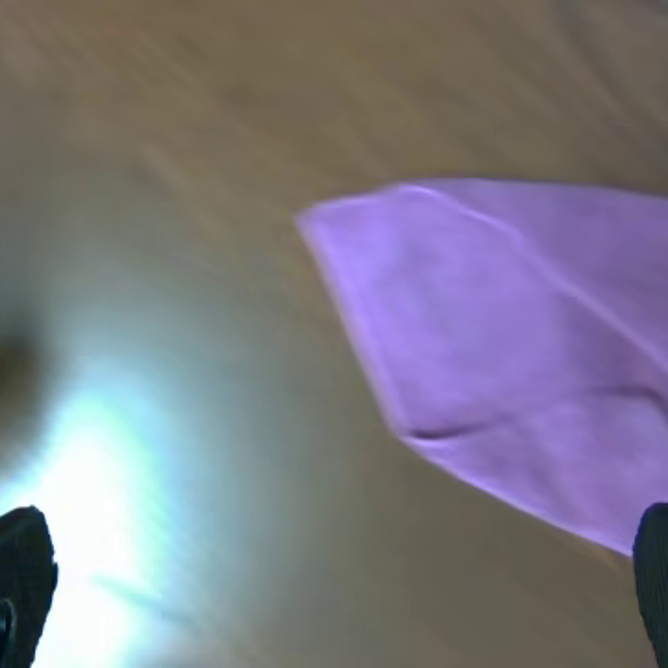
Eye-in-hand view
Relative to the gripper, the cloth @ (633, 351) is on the right.
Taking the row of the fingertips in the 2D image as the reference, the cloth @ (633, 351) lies above it.
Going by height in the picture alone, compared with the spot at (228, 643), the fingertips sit higher.
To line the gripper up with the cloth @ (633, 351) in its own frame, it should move 16.9 cm right and 8.2 cm down.
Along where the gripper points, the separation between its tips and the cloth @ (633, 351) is 23.6 cm.
